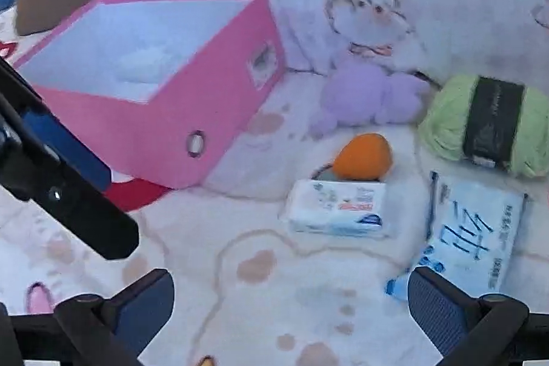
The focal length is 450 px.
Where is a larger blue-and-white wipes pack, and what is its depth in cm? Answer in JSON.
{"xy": [470, 233], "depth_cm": 31.3}
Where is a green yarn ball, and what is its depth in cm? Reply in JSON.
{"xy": [491, 124], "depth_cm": 33.4}
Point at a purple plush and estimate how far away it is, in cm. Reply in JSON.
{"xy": [370, 94], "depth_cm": 42.4}
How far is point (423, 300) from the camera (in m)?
0.121
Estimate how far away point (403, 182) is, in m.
0.382
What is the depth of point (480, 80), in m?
0.352
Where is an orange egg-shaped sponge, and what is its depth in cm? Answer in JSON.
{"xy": [364, 157], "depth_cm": 37.8}
